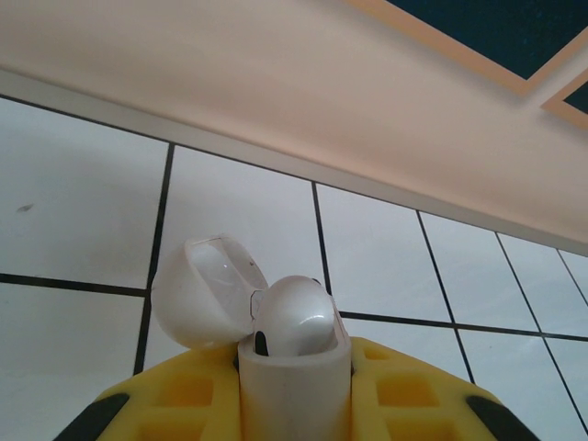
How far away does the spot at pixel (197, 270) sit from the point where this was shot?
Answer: About 68 mm.
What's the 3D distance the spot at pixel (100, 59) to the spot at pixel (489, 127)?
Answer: About 282 mm.
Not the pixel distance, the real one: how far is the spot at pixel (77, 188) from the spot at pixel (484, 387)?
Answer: About 266 mm.
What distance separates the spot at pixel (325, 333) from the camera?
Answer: About 68 mm.
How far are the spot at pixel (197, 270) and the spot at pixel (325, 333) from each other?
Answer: About 27 mm.
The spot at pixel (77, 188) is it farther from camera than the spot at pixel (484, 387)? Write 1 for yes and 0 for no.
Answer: 0
